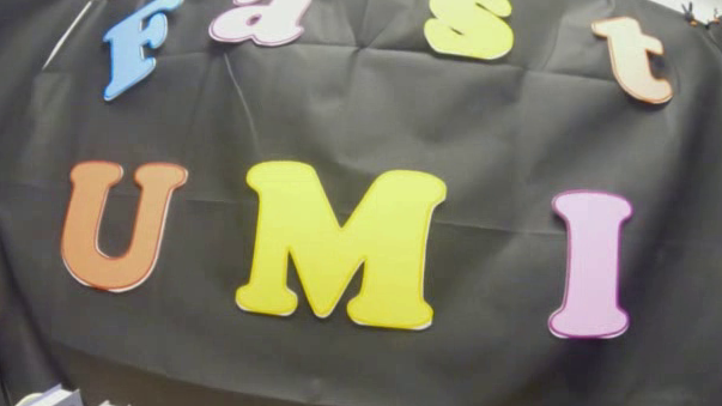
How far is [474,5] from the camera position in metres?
0.761

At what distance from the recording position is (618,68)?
0.708 m

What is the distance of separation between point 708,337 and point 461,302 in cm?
58.1

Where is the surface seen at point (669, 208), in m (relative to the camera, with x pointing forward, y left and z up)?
(0.645, -0.638, 0.029)

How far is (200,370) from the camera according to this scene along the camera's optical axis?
2.086 ft

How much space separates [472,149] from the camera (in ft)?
2.313

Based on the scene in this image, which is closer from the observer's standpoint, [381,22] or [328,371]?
[328,371]

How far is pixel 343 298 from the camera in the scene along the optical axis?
2.168 ft

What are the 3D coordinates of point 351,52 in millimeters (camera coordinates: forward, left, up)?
(759, 20, 355)

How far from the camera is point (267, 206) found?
0.709m

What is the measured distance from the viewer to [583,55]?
72.5 cm

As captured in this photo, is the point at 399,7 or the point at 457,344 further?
the point at 399,7

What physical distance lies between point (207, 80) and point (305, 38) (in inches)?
8.82

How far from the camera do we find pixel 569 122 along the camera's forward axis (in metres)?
0.700

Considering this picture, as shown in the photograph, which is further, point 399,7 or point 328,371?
point 399,7

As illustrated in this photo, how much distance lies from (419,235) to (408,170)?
0.133 metres

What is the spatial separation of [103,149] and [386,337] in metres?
0.738

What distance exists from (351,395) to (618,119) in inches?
32.37

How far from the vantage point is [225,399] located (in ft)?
2.036

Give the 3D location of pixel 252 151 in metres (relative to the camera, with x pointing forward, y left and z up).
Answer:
(0.735, 0.205, 0.119)

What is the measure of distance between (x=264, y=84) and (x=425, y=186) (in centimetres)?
39.5
